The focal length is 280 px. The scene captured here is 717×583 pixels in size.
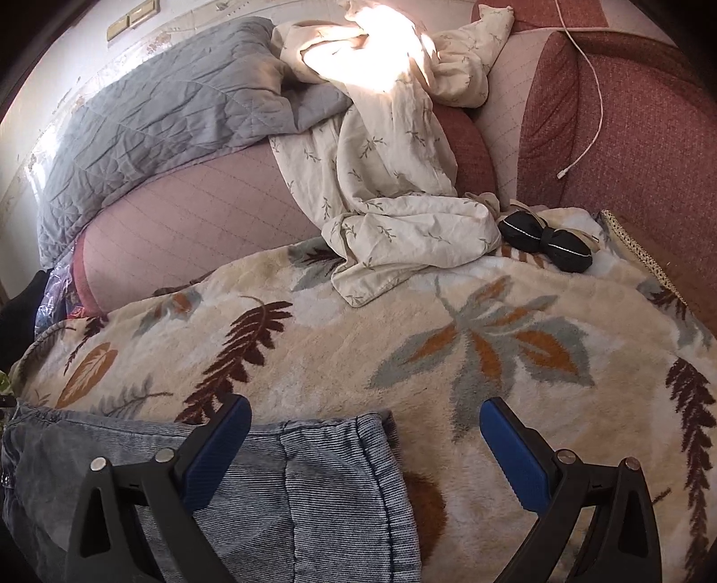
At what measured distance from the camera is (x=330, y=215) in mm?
303

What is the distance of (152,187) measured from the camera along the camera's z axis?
0.937 feet

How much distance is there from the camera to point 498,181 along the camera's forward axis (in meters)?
0.38

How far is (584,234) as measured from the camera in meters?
0.20

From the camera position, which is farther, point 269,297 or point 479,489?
point 269,297

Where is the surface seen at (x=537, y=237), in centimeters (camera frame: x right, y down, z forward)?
(17.8, -8.1, 23.4)

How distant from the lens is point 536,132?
0.966 ft

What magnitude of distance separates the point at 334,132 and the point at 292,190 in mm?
90

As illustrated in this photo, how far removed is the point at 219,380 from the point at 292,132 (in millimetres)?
287

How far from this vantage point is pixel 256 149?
0.29m

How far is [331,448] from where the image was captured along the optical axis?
13.3cm

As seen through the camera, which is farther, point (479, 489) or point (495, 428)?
point (479, 489)

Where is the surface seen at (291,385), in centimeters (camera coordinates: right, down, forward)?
(-5.1, 4.9, 18.9)

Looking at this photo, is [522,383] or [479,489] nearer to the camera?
[479,489]

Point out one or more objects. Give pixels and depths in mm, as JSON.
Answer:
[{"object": "grey-blue washed denim pants", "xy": [287, 485], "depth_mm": 124}, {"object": "cream leaf-patterned fleece blanket", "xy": [403, 341], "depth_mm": 201}]

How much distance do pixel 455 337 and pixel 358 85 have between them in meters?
0.30

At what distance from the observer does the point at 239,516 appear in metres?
0.11

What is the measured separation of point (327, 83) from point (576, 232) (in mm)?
348
